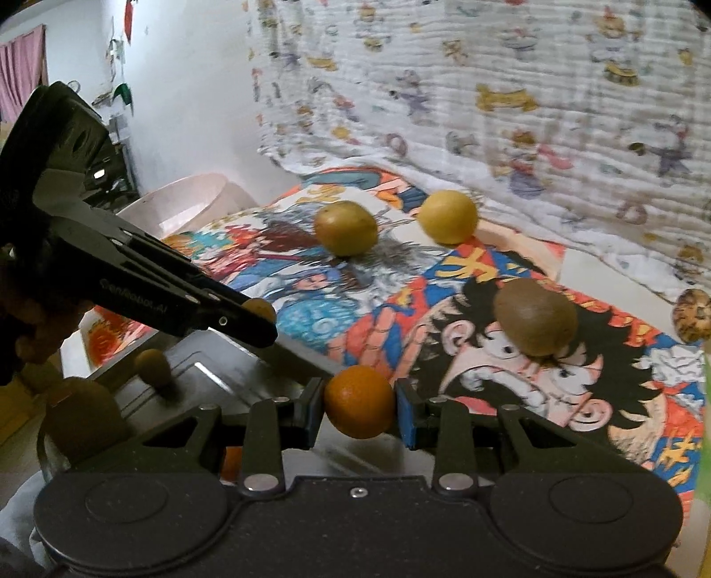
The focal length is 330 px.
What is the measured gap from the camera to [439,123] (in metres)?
0.358

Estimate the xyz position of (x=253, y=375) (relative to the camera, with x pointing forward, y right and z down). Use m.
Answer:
(0.219, -0.074, 0.049)

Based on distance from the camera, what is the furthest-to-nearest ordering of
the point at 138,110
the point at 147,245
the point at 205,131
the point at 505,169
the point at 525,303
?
the point at 138,110, the point at 205,131, the point at 505,169, the point at 525,303, the point at 147,245

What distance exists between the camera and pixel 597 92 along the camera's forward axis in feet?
0.679

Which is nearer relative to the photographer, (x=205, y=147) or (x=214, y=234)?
(x=214, y=234)

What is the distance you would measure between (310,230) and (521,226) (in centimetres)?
24.6

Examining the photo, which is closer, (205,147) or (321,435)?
(321,435)

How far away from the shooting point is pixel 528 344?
0.199 meters

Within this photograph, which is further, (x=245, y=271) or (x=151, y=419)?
(x=245, y=271)

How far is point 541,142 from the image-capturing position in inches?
11.11

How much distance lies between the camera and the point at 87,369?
223 mm

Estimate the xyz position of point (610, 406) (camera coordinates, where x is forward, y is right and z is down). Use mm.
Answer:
(166, 166, 67)

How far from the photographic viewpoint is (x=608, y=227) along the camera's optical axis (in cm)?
27.6

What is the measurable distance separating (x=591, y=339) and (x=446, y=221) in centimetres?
17.6

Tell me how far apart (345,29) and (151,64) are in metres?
1.502

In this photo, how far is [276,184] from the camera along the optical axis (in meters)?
0.768

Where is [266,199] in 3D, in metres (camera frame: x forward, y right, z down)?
(0.846, -0.253, -0.288)

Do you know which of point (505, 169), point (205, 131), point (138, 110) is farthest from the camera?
point (138, 110)

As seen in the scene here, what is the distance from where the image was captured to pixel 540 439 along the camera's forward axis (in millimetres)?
71

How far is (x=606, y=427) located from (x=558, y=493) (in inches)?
6.56

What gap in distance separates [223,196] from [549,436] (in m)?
0.907

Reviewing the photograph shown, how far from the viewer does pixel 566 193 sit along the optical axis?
293 mm

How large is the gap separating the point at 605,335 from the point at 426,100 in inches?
13.11
